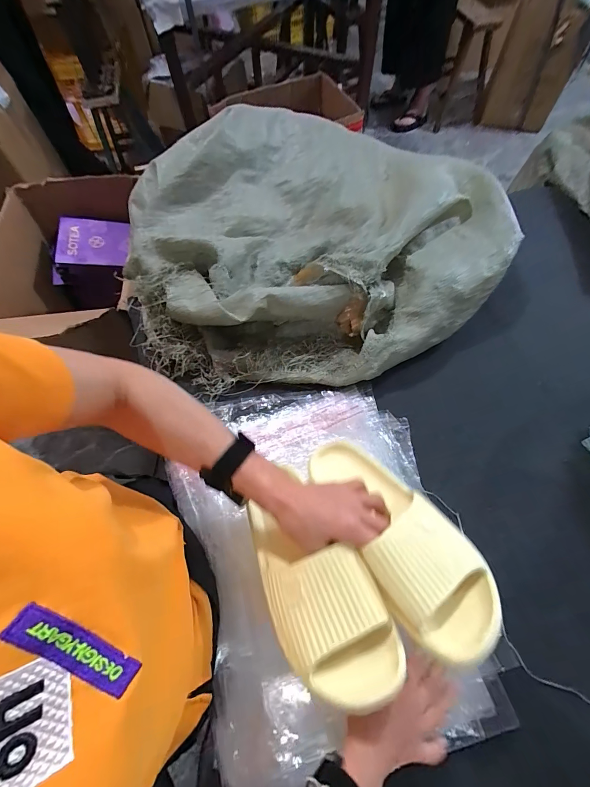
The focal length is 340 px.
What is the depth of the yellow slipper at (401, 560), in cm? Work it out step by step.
Edges: (344, 442), (479, 664)
True size across the view ≈ 28.0 cm
Size in the image = √((479 − 344)² + (664 − 442)²) = 260 px
Distance = focal length × true size / size in the image = 340 × 28.0 / 260 = 36.6 cm
